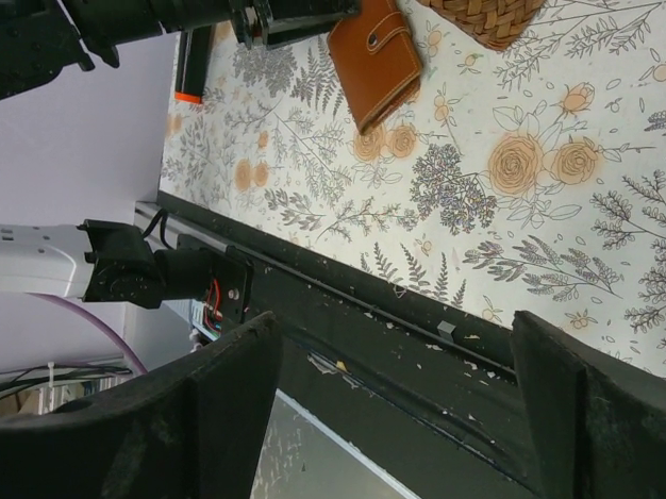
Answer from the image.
<question>Operator question: is the card holder at <375, 53> on the right of the gripper? Answer in JSON.</question>
<answer>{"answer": false}</answer>
<question>Please estimate how far the card holder at <375, 53> lies ahead of the gripper tips along its pointing axis. (Unit: centimeters) A rough figure will do. Answer in JSON.</question>
<answer>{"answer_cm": 29}</answer>
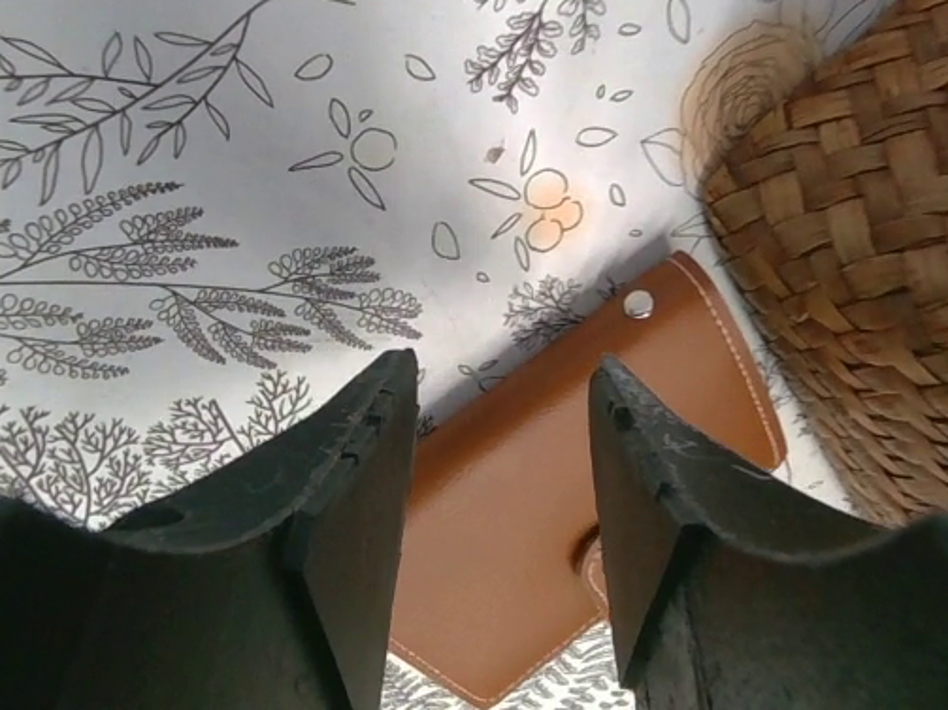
<question>Operator question: is the four-compartment basket at <933, 183> on the right of the gripper? Answer in JSON.</question>
<answer>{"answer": true}</answer>
<question>Please estimate how far the four-compartment basket at <933, 183> lies ahead of the gripper tips along its pointing axis. (Unit: centimeters) A rough figure will do. Answer in JSON.</question>
<answer>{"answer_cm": 2}</answer>
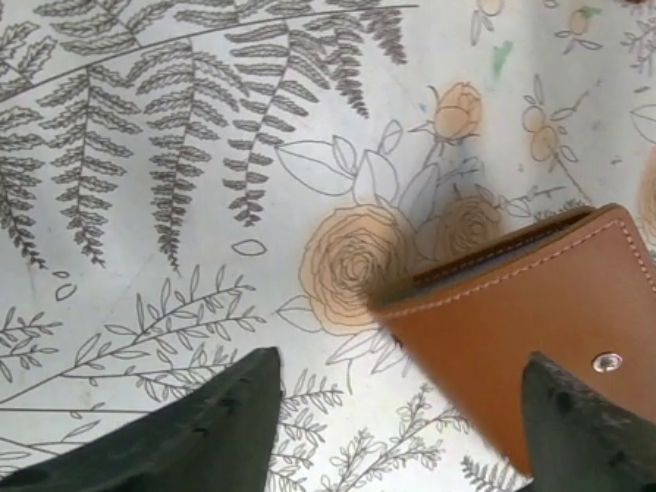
<question>Operator question: is the card holder at <567, 320> on the right of the gripper? Answer in JSON.</question>
<answer>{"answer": true}</answer>
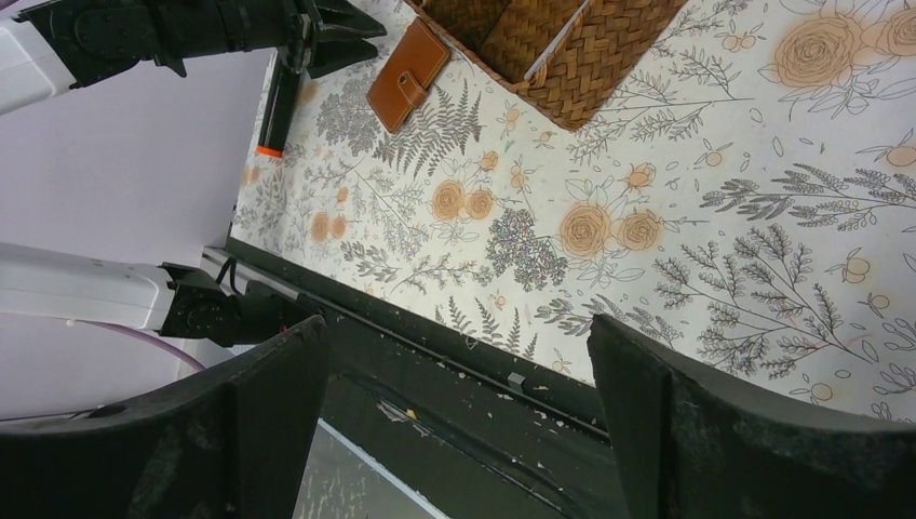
<question>Operator question: is the card holder at <407, 74> on the right of the gripper? Answer in JSON.</question>
<answer>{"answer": false}</answer>
